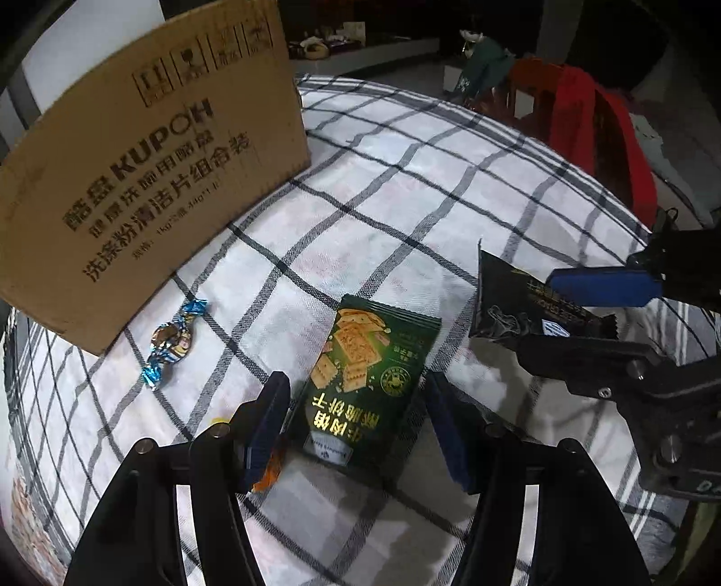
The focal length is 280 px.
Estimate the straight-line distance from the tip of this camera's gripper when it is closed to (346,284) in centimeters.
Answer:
5.3

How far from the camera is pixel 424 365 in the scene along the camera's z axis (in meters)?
0.13

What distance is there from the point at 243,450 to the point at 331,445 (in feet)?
0.15

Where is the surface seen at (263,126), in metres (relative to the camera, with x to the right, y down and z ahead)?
(-0.061, -0.117, 0.145)

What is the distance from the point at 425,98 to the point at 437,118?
0.181ft

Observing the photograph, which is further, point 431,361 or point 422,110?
point 422,110

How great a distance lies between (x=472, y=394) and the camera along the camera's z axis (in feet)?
0.41

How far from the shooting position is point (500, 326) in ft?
0.29

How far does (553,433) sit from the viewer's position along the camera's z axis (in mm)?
109

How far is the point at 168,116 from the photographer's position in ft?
0.31

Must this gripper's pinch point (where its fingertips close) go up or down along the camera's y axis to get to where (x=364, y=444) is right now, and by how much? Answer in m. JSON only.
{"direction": "down", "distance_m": 0.023}

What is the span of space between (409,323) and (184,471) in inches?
4.64

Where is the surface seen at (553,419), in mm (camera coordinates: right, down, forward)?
(105, 61, 112)

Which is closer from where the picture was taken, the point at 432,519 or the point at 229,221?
the point at 432,519

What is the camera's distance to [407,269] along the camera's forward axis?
6.18 inches

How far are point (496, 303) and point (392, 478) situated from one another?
8.9 centimetres

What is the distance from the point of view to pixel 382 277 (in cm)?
15.6

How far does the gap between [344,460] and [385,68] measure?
321.0 centimetres

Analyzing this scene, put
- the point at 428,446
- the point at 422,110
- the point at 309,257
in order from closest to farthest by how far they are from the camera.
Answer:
the point at 428,446 < the point at 309,257 < the point at 422,110

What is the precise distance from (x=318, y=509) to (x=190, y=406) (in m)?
0.09

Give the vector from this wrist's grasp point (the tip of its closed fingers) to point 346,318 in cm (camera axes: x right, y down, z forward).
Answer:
(-0.5, -2.9, 0.5)

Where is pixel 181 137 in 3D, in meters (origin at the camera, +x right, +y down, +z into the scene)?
(-0.097, -0.093, 0.108)

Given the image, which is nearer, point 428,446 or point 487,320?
point 487,320

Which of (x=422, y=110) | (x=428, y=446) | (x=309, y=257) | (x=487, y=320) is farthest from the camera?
(x=422, y=110)

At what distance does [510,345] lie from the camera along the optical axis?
93 millimetres

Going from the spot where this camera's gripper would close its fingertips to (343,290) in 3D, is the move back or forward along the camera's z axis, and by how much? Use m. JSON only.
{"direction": "forward", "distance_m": 0.023}

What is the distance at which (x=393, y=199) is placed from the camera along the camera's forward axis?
0.600 ft
